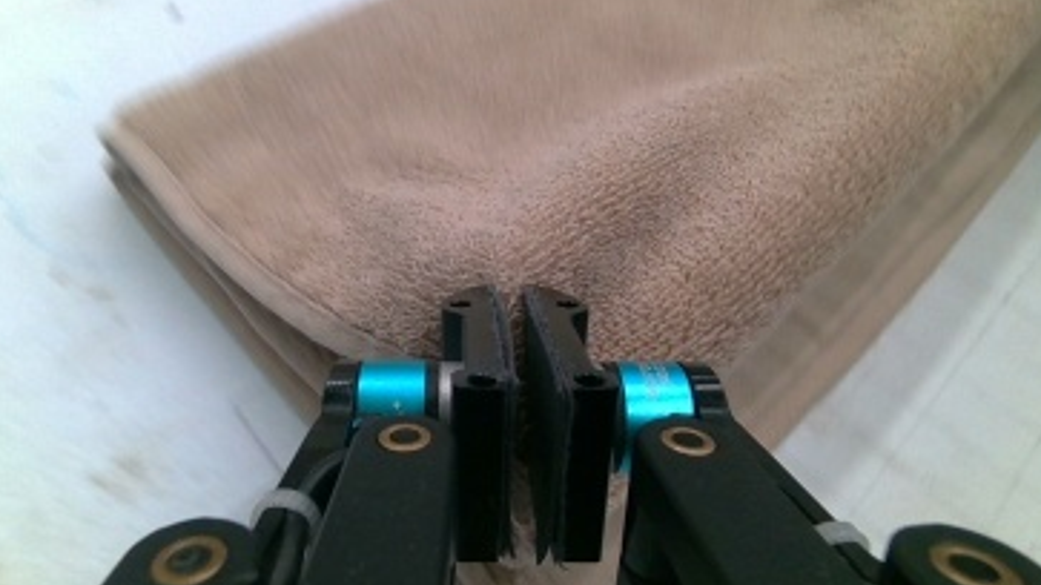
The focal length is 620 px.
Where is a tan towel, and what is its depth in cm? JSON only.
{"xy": [635, 136], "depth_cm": 17.6}
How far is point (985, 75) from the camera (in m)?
0.200
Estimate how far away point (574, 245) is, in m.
0.151
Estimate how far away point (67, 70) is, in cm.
22.8
